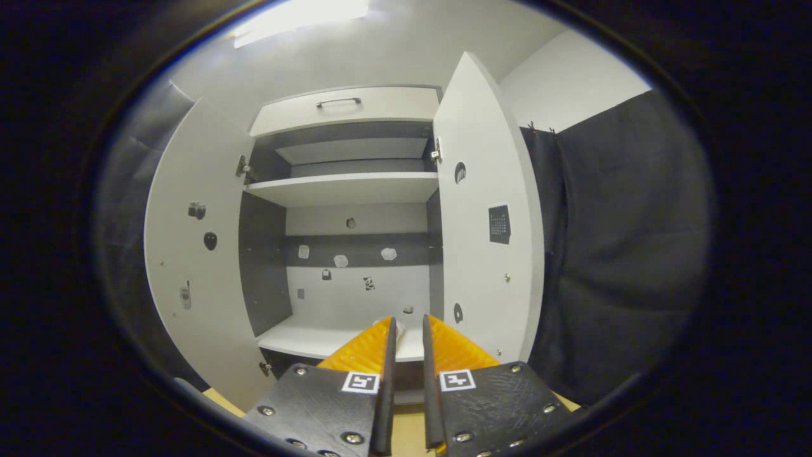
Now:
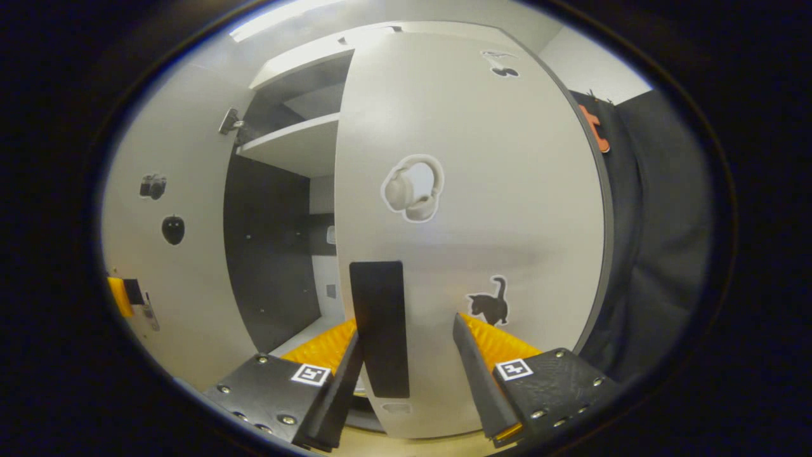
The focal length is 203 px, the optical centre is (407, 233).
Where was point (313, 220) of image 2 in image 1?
[288, 240]
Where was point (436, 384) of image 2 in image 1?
hidden
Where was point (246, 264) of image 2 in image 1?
[248, 268]
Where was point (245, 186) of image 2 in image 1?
[249, 213]
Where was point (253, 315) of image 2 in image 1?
[250, 305]
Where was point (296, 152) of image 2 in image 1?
[285, 193]
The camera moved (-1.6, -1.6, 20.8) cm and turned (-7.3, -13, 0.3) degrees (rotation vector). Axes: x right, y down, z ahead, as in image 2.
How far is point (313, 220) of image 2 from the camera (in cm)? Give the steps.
In image 1: (288, 240)
Lens distortion: too large to triangulate
Depth by eye ≈ 50.4 cm
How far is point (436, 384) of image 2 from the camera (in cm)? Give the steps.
In image 1: hidden, so can't triangulate
Depth by eye ≈ 15.9 cm
